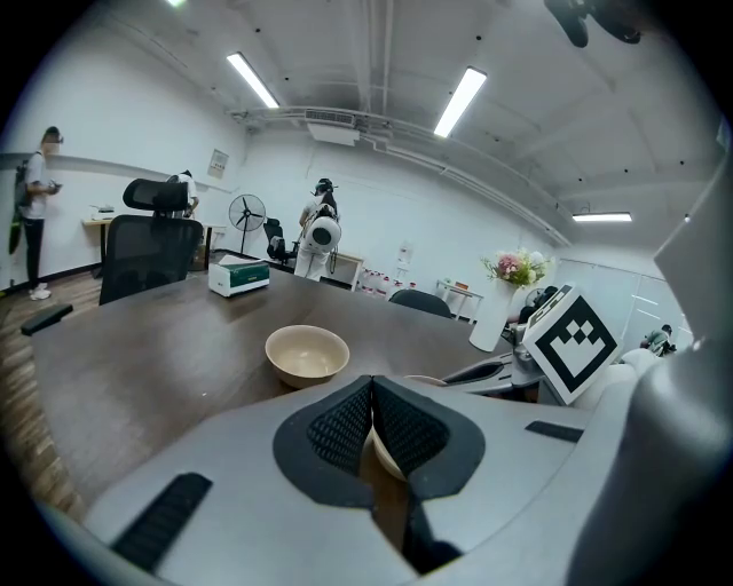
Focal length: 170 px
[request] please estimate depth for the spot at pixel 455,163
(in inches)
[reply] about 105.3 inches
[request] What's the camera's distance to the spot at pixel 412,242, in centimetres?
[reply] about 322.3 centimetres
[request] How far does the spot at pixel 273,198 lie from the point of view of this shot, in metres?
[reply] about 3.071 metres
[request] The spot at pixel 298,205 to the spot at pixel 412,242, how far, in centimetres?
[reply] about 238.1 centimetres
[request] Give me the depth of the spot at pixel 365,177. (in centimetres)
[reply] about 299.6 centimetres
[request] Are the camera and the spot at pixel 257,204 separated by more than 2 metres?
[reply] yes
